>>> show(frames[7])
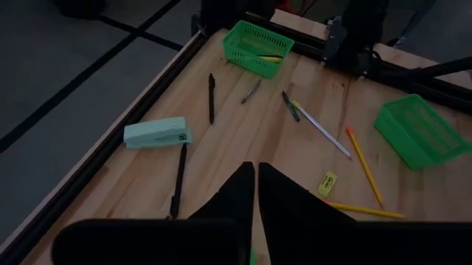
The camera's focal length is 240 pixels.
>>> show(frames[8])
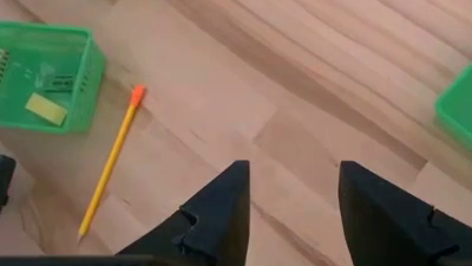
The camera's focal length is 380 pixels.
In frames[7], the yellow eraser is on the right.
